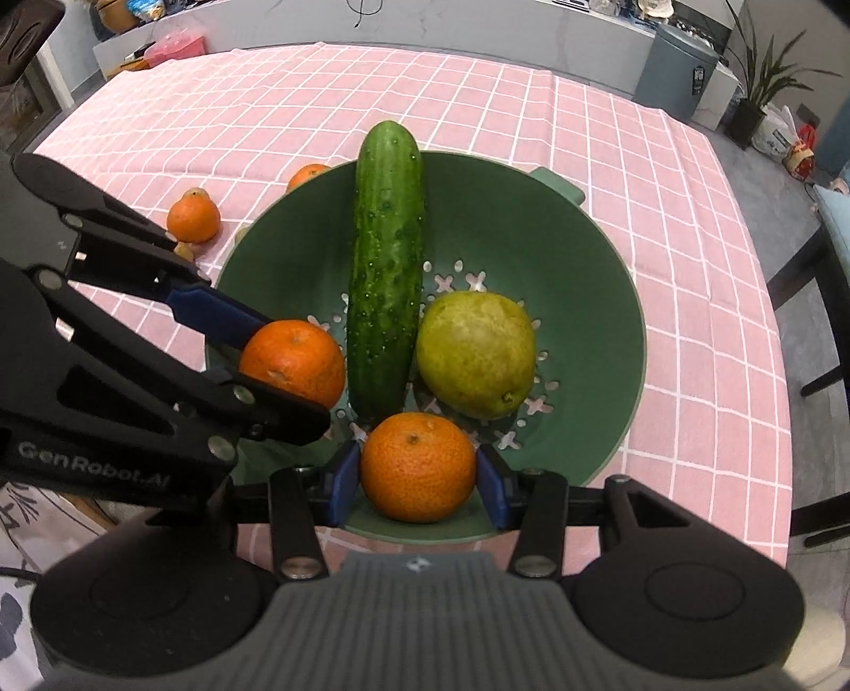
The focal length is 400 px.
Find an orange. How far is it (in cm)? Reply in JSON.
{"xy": [417, 461], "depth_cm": 13.3}
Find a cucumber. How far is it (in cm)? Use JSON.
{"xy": [385, 288], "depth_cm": 18.3}
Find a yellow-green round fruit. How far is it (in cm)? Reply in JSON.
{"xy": [476, 346], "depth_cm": 17.2}
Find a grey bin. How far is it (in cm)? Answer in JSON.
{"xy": [680, 63], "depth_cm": 84.0}
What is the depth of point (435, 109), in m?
0.361
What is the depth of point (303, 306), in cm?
23.1
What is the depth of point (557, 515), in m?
0.078
